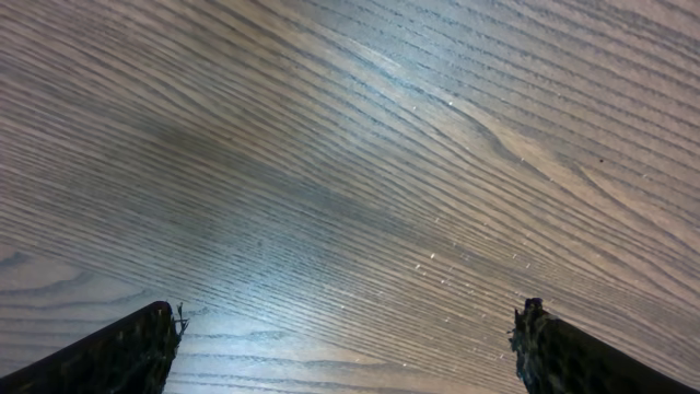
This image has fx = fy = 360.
<question>How far is point x=221, y=209 from me, looking through this camera in inches?</question>
<answer>about 7.3 inches</answer>
<question>Distance of point x=182, y=61 from the lens in inches?</question>
<answer>about 6.4 inches</answer>
<question>Camera distance of point x=642, y=78 in inches?</question>
<answer>about 7.7 inches</answer>
<question>So is point x=473, y=316 further from the camera than 4 inches, would you say? True or false?</question>
<answer>true</answer>
<question>Please give distance of point x=182, y=61 from point x=642, y=78. Answer in inches.</question>
<answer>about 9.5 inches</answer>
<question>What's the camera depth reading for point x=279, y=185 in inches?</question>
<answer>about 7.3 inches</answer>
<question>depth from camera for point x=385, y=244
Answer in inches.</question>
<answer>about 8.1 inches</answer>
